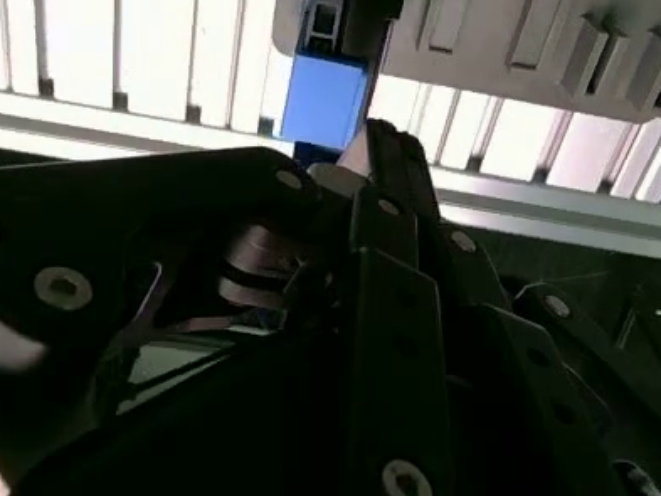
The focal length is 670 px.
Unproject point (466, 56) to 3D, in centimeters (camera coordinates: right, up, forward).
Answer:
(6.9, 9.7, 32.9)

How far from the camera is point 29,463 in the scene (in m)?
0.069

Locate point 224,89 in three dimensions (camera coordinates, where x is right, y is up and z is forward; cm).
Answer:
(-5.7, 8.5, 35.2)

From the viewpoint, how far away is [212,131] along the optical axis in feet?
1.203

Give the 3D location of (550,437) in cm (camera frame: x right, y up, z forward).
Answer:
(2.6, -2.2, 7.9)

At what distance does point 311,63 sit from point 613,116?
0.231 metres

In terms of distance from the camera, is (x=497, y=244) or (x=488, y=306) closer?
(x=488, y=306)

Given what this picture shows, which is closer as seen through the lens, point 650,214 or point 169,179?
point 169,179

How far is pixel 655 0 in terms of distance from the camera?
1.025 ft

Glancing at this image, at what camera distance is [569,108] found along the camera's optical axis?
346 mm

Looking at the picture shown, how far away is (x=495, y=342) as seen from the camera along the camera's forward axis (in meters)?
0.096

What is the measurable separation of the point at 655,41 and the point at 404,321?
29.4 cm

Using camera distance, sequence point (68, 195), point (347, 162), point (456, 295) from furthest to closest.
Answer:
point (347, 162) > point (456, 295) > point (68, 195)

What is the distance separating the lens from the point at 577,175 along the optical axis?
1.240ft

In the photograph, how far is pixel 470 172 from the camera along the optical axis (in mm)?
379

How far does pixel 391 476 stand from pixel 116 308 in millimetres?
35

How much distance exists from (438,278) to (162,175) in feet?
0.164

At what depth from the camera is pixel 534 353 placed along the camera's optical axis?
96mm

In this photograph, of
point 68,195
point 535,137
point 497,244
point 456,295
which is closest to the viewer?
point 68,195

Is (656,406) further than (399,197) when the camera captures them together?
No

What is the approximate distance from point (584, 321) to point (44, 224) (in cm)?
9.1

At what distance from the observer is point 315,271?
0.113 meters

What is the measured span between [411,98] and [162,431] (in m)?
0.307
